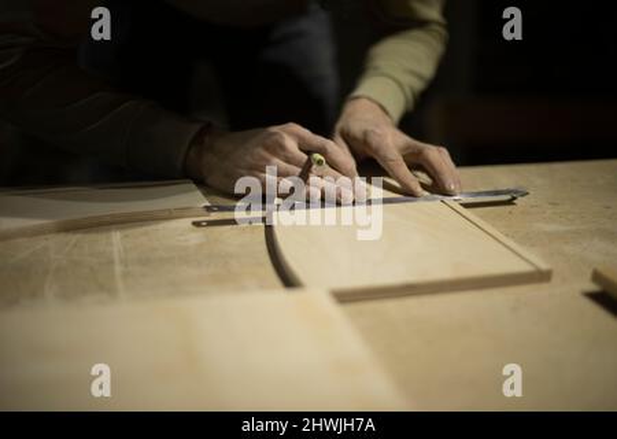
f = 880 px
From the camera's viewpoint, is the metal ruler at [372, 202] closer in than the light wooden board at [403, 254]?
No.

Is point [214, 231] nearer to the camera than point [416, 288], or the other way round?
Point [416, 288].

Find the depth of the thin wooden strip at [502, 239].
76.9 centimeters.

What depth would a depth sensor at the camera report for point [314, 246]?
75.1 centimeters.

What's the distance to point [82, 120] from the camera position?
94.2 centimeters.

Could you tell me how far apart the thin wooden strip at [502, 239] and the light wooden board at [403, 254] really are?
9.5 centimeters.

